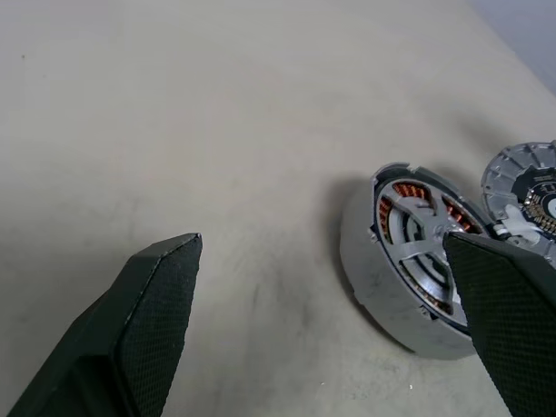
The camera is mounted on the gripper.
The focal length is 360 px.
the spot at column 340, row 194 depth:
20.5 centimeters
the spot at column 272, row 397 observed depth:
12.3 centimeters
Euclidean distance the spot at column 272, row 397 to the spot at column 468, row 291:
7.6 centimeters
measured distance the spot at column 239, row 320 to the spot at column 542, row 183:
19.8 centimeters
